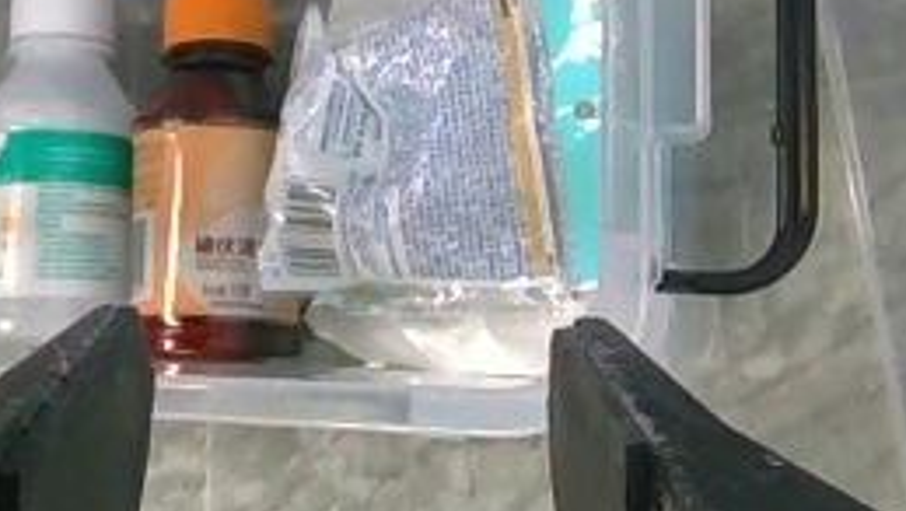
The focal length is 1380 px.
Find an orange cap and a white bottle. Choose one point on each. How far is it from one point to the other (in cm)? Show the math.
Orange cap: pixel (215, 12), depth ≈ 35.9 cm
White bottle: pixel (50, 145), depth ≈ 36.1 cm
Gap across the image ≈ 5.6 cm
Depth gap = 36.1 − 35.9 = 0.2 cm
Distance = √(gap across the image² + depth gap²) = √(5.6² + 0.2²) = 5.6 cm
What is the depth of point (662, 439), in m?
0.10
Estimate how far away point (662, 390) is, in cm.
11.8
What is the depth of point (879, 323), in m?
0.32
